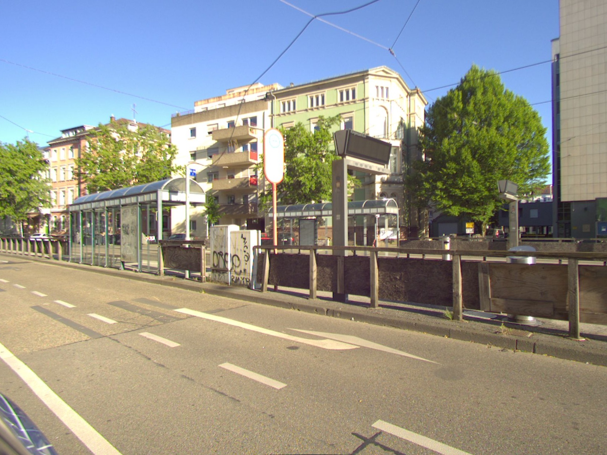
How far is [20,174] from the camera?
2154 inches

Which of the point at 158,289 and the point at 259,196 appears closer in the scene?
the point at 158,289

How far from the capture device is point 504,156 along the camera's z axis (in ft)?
90.0

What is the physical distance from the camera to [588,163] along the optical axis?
31.8 meters

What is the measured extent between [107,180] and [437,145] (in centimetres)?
3321

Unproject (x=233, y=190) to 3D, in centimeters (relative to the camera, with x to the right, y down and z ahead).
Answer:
(-777, -397, 4265)

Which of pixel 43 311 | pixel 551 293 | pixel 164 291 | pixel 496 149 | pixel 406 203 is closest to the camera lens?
pixel 551 293

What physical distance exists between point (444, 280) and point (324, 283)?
7.81 feet

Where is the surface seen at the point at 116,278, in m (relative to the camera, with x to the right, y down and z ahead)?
(-5.96, 1.57, 12.27)

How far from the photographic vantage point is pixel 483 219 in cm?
3312

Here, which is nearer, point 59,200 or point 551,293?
point 551,293

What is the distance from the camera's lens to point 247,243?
885cm

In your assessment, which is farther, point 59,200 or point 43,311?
point 59,200

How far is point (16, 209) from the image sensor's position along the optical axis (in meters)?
56.3

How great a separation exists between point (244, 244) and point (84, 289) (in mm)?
4569

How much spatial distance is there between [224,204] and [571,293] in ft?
136

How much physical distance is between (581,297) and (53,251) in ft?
70.6

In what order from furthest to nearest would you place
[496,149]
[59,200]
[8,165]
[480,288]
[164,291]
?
[59,200], [8,165], [496,149], [164,291], [480,288]

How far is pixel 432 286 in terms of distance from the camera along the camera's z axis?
576cm

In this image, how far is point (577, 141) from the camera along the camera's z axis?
1274 inches

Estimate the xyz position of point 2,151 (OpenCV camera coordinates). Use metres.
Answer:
(-42.94, -10.49, 55.17)

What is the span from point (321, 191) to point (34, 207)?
46.3 m

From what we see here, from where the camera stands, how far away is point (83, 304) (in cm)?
802
